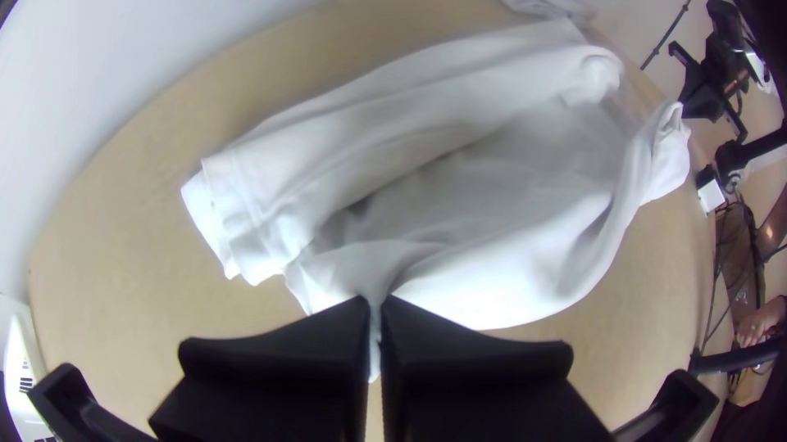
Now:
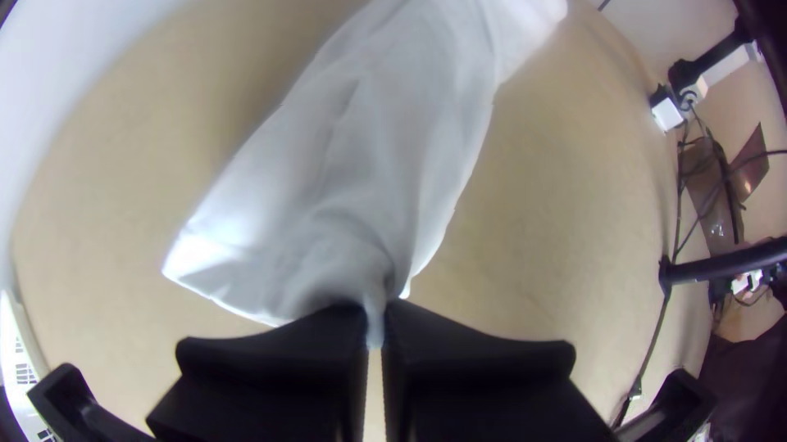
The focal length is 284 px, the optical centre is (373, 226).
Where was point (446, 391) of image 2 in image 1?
on the gripper
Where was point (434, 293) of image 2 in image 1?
hidden
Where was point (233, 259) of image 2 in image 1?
hidden
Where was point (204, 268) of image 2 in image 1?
hidden
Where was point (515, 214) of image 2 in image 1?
[583, 341]
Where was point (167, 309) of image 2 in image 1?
hidden
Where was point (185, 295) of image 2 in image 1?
hidden
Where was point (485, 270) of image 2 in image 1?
hidden
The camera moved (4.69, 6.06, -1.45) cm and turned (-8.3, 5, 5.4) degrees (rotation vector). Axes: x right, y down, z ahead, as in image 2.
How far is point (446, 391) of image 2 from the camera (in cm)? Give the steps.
In image 1: it moves with the camera, so can't triangulate
Depth: about 3.8 cm
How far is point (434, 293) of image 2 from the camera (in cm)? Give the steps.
In image 1: hidden, so can't triangulate
Depth: about 18.8 cm
